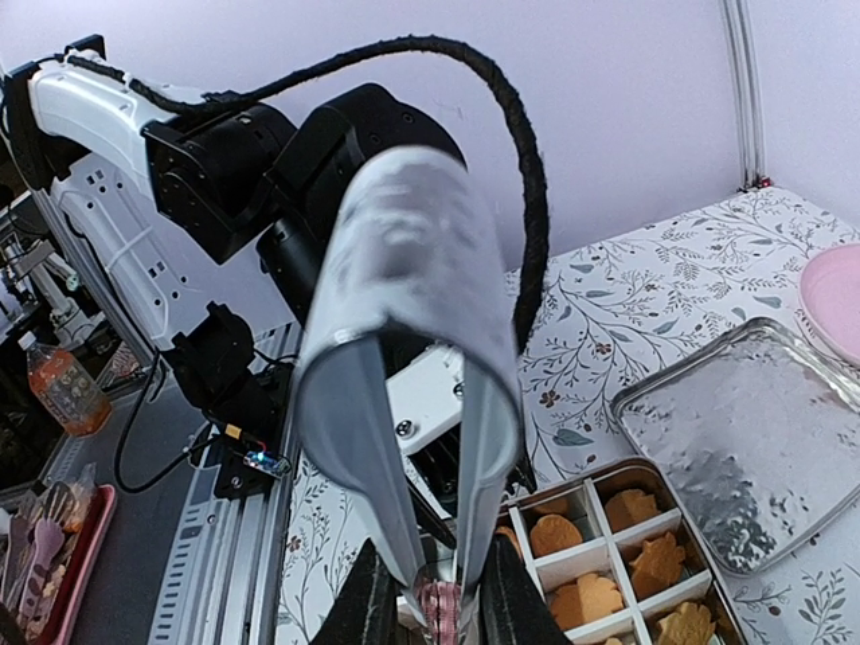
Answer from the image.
In the unaltered camera image, is the lid at (747,426) to the left or right of the gripper?

Right

If this photo were printed and then turned round through a full circle, which side would the pink plate at (820,301) be on, left or right?

Right

If you counted objects on each side of the photo's vertical midline, which side's count, right or left, would leave out the pink plate at (820,301)?

Left

